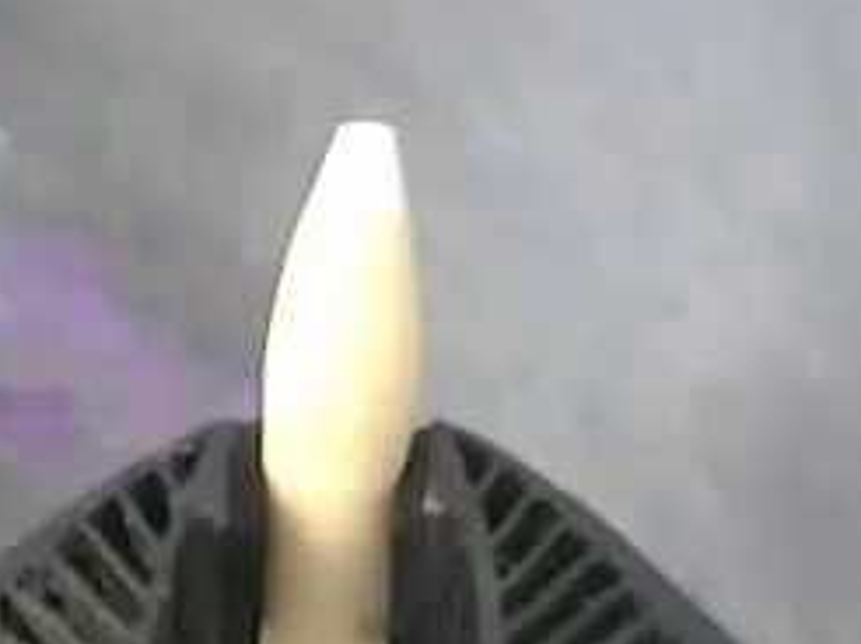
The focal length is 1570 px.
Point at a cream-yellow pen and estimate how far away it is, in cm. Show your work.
Position in the image: (334, 295)
Endpoints: (262, 583), (388, 593)
Size in the image = sqrt((388 - 262)**2 + (593 - 583)**2) = 126 px
Real size ~ 1.0 cm
Distance = focal length * real size / size in the image = 1570 * 1.0 / 126 = 12.5 cm
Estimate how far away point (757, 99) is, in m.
0.254
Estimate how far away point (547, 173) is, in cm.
25.5
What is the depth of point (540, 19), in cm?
26.4
